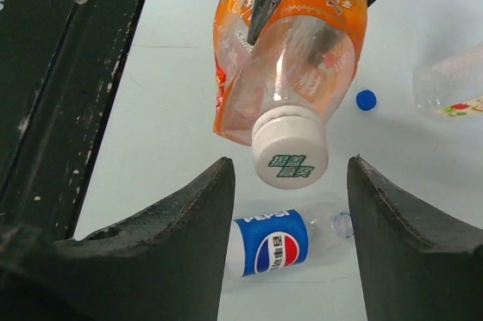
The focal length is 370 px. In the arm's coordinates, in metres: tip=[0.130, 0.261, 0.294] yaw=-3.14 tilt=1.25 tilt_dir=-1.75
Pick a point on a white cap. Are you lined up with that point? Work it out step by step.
White cap: pixel (289, 130)
Where the gripper would land, going straight down: (289, 164)
Error right in the image ≈ -0.007 m
Error up in the image ≈ 0.010 m
Image right, in the arm's axes = (cos(yaw), sin(yaw)) = (cos(-3.14), sin(-3.14)) = (-1.000, -0.002)
Image up, in the arm's axes = (-sin(yaw), cos(yaw)) = (0.002, -1.000)
Move = error right × image right + error up × image up = -0.007 × (-1.000, -0.002) + 0.010 × (0.002, -1.000) = (0.007, -0.010) m
New position = tip + move = (0.130, 0.261) + (0.007, -0.010) = (0.137, 0.251) m
Distance to move = √(0.007² + (-0.010)²) = 0.012 m
Lined up (within 0.02 m)? 0.012 < 0.02, so yes
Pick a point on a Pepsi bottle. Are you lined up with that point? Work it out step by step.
Pepsi bottle: pixel (289, 236)
Where the gripper would land, going straight down: (289, 164)
Error right in the image ≈ 0.118 m
Error up in the image ≈ -0.024 m
Image right, in the arm's axes = (cos(yaw), sin(yaw)) = (cos(-3.14), sin(-3.14)) = (-1.000, -0.002)
Image up, in the arm's axes = (-sin(yaw), cos(yaw)) = (0.002, -1.000)
Move = error right × image right + error up × image up = 0.118 × (-1.000, -0.002) + (-0.024) × (0.002, -1.000) = (-0.118, 0.024) m
New position = tip + move = (0.130, 0.261) + (-0.118, 0.024) = (0.012, 0.285) m
Distance to move = √((-0.118)² + 0.024²) = 0.120 m
Lined up (within 0.02 m)? 0.120 ≥ 0.02, so no
